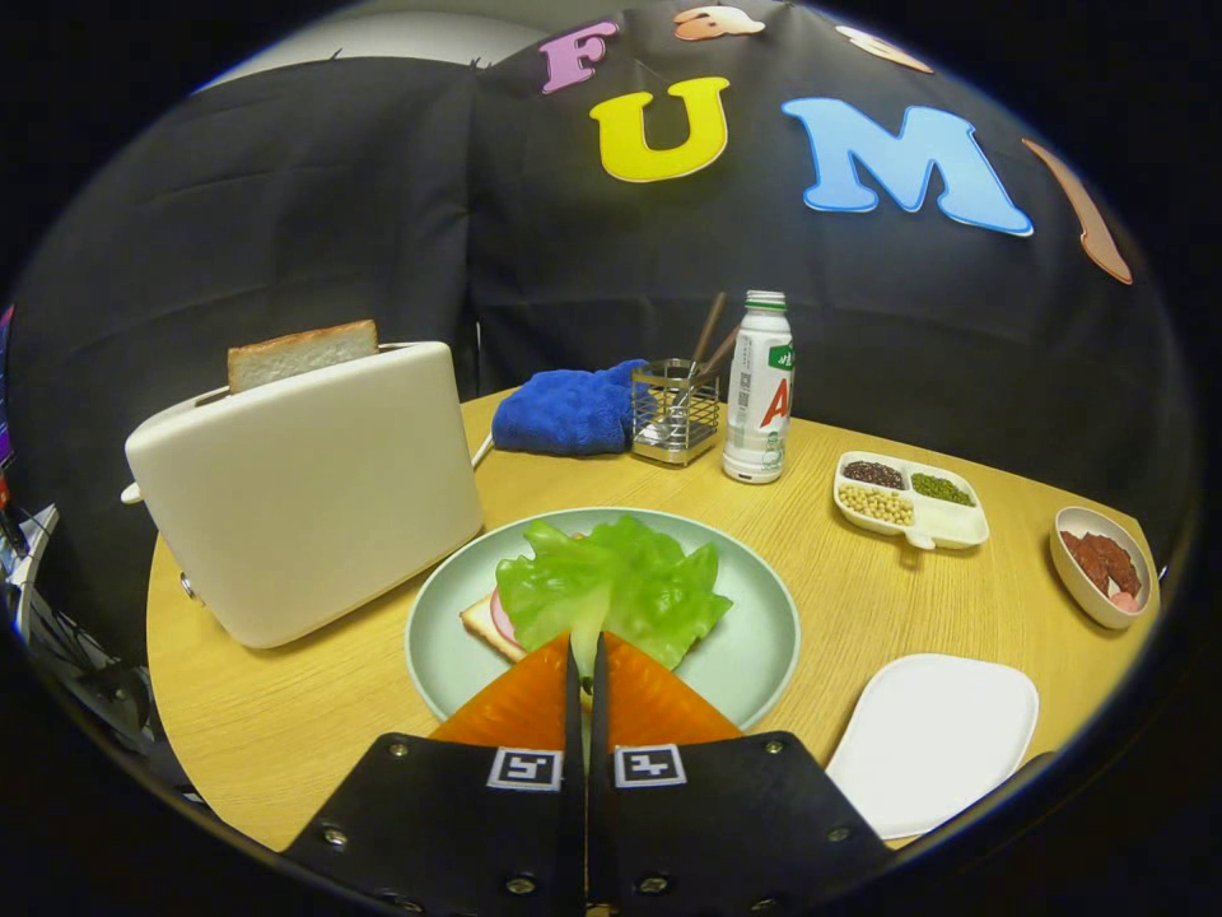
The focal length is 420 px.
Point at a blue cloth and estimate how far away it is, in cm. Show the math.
Position in the image: (563, 415)
Edges: (495, 416), (630, 405)
Apparent size = √((630 - 495)² + (416 - 405)²) = 135 px
True size ≈ 15.4 cm
Distance = focal length × true size / apparent size = 420 × 15.4 / 135 = 47.9 cm
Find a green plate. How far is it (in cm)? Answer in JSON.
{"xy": [738, 664], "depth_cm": 17.7}
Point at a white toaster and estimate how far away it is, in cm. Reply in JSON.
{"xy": [303, 485], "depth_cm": 18.4}
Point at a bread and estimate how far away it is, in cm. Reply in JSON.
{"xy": [292, 354], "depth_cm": 20.4}
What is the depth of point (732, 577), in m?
0.224
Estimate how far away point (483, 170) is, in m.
0.749
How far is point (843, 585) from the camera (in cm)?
23.1
